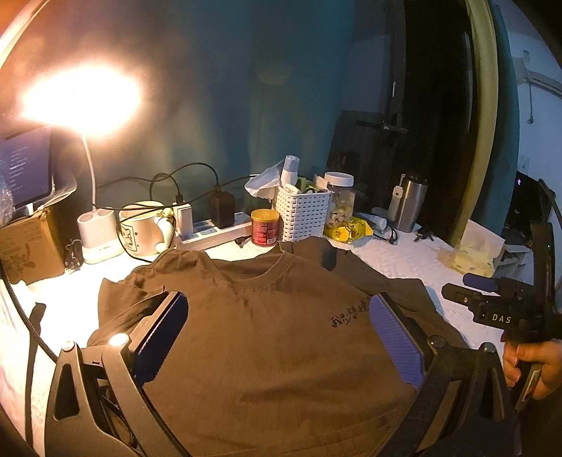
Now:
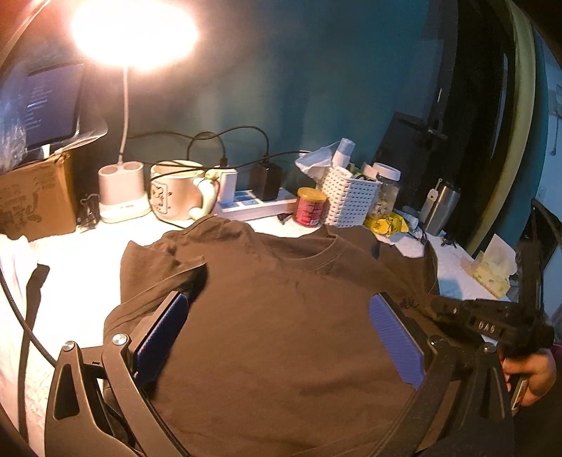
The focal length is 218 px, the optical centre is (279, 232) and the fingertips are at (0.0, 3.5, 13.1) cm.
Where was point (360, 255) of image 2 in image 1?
[308, 266]
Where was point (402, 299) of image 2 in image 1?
[356, 304]
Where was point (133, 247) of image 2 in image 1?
[107, 283]
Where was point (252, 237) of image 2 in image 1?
[207, 264]
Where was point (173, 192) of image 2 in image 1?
[138, 232]
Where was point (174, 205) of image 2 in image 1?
[141, 243]
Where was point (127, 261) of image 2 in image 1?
[102, 295]
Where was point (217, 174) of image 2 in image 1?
[172, 211]
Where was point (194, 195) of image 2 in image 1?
[157, 232]
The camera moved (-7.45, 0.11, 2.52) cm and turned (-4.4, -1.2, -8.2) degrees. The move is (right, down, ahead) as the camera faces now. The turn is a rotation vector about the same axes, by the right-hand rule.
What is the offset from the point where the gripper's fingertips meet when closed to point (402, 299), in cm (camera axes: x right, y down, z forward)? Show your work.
Match in image 1: (356, 304)
Lens distortion: too large to triangulate
Depth ≈ 27.0 cm
Right of the camera ≈ 18.0 cm
Down from the camera ≈ 9.7 cm
From the fingertips = (right, down, depth) − fingertips = (18.0, 9.7, 27.0) − (0.0, 3.5, 13.1) = (18.0, 6.2, 13.9) cm
Between the fingers? no
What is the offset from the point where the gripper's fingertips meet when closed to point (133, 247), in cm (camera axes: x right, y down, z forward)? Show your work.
Match in image 1: (107, 283)
Lens distortion: too large to triangulate
Depth ≈ 20.9 cm
Right of the camera ≈ -16.8 cm
Down from the camera ≈ 1.7 cm
From the fingertips = (right, down, depth) − fingertips = (-16.8, 1.7, 20.9) − (0.0, 3.5, 13.1) = (-16.8, -1.8, 7.8) cm
Between the fingers? no
